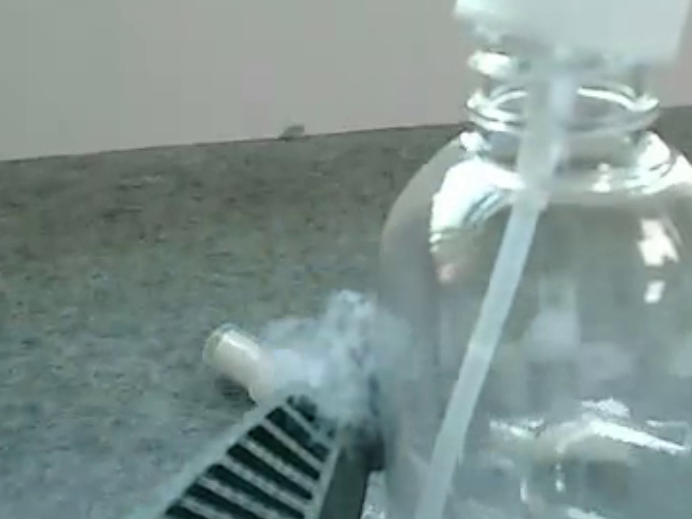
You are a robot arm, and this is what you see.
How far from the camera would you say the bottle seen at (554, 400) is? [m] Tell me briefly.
Somewhere near 0.098 m.
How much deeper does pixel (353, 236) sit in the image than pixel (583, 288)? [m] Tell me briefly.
The gap is 0.333 m.
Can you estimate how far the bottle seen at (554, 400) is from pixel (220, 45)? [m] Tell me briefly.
My estimate is 0.408 m.
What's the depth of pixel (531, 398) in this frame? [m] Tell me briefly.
I'd say 0.099 m.
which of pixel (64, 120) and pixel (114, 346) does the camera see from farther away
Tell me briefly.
Pixel (64, 120) is further.
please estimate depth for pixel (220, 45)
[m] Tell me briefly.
Roughly 0.473 m.
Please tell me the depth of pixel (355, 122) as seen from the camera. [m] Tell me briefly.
It's 0.532 m away.
